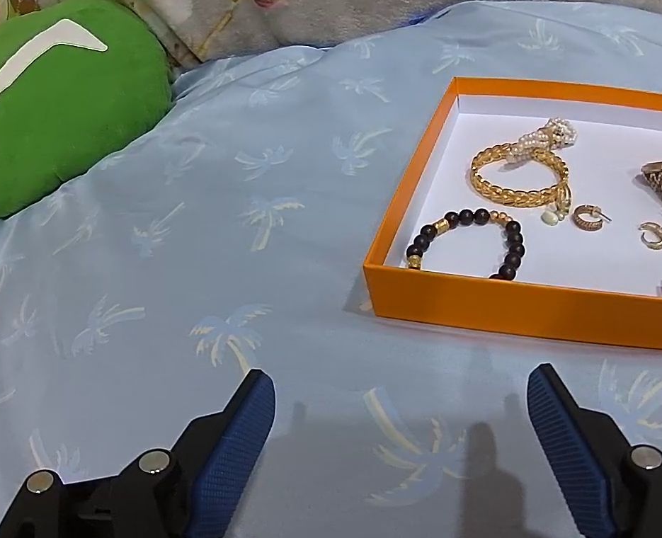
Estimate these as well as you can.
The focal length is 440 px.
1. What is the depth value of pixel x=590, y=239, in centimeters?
About 19.1 centimeters
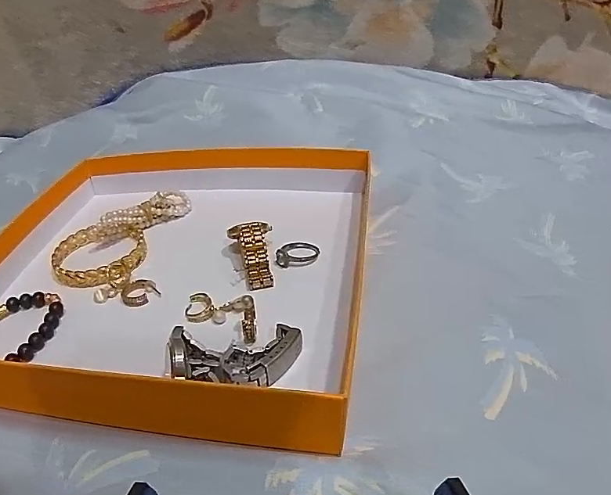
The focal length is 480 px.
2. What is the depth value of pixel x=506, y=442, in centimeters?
About 15.5 centimeters
